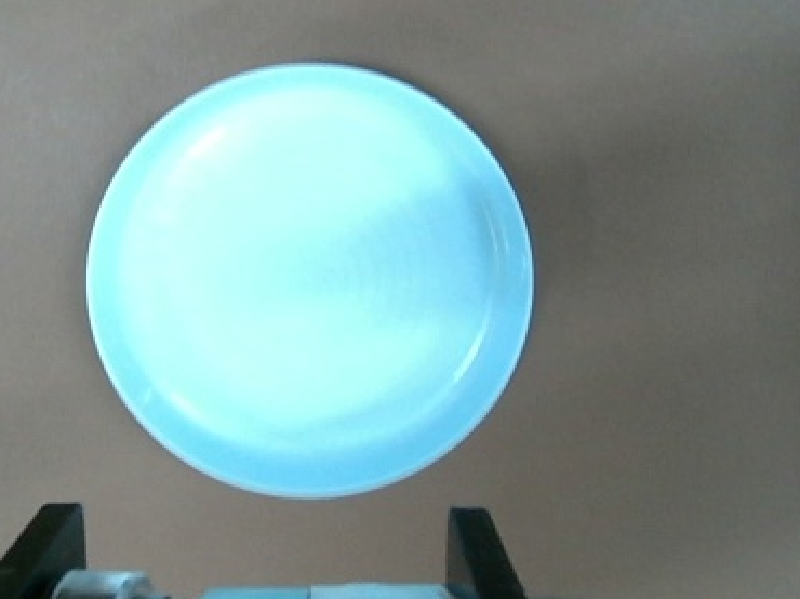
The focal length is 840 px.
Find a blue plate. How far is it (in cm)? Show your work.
Position in the image: (312, 273)
Edge pixels: (155, 125), (465, 436)
Span in pixels = sqrt((465 - 155)^2 + (436 - 125)^2) = 439 px
Real span: about 18.6 cm
Distance = focal length * real span / span in pixels = 840 * 18.6 / 439 = 35.6 cm
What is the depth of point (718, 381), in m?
0.381
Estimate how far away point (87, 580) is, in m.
0.133
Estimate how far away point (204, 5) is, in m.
0.340
